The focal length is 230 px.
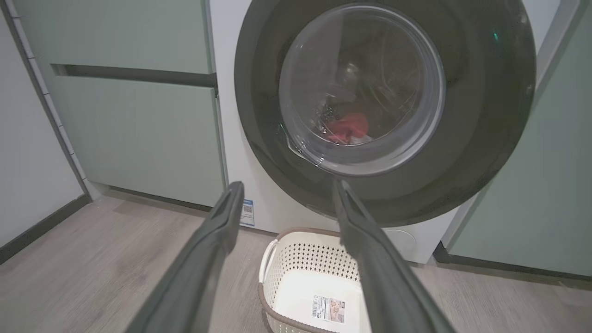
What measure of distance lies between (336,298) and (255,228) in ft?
1.049

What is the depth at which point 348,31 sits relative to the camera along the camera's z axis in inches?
16.76

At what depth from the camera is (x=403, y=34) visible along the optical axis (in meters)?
0.403

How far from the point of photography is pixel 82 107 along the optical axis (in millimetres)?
663

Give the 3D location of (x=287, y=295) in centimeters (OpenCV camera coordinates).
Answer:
(-1.8, 35.5, 58.8)

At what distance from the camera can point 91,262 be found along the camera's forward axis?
0.666 metres

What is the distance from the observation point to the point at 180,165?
691 mm

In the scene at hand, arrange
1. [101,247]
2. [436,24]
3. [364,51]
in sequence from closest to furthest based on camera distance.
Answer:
[436,24] → [364,51] → [101,247]

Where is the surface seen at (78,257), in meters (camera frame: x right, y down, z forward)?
(-0.672, 0.306, 0.676)

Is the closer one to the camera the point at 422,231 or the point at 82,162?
the point at 422,231

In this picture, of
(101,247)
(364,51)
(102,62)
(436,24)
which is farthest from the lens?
(101,247)

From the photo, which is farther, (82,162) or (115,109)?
(82,162)

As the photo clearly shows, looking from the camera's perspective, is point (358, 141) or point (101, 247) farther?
point (101, 247)

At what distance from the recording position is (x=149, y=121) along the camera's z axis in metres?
0.630

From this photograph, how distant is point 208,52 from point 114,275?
0.672 metres

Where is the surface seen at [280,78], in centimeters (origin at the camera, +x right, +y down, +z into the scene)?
(-3.0, -17.5, 49.3)

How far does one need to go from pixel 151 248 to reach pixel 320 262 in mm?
540

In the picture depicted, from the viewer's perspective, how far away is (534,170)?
46.2 cm

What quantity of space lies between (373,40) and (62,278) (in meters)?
1.012

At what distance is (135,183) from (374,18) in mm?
869

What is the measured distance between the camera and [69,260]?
668mm

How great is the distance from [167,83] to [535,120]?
0.794 m

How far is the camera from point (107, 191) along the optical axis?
37.03 inches
